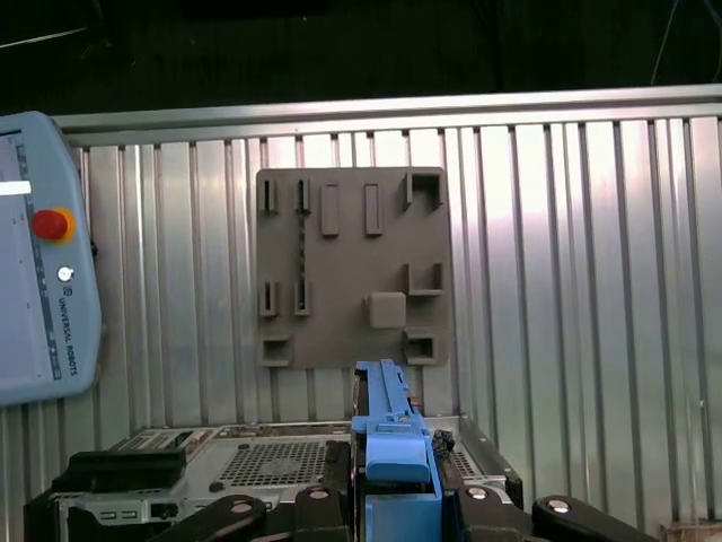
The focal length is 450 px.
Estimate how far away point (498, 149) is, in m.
0.497
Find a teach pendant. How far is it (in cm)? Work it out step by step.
Position in the image: (34, 260)
Endpoints: (50, 119), (50, 399)
Span in the image = 399 - 119 = 280 px
Physical span ≈ 28.7 cm
Distance = focal length × physical span / span in the image = 450 × 28.7 / 280 = 46.1 cm
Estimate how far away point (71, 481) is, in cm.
33.6
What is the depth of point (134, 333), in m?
0.488
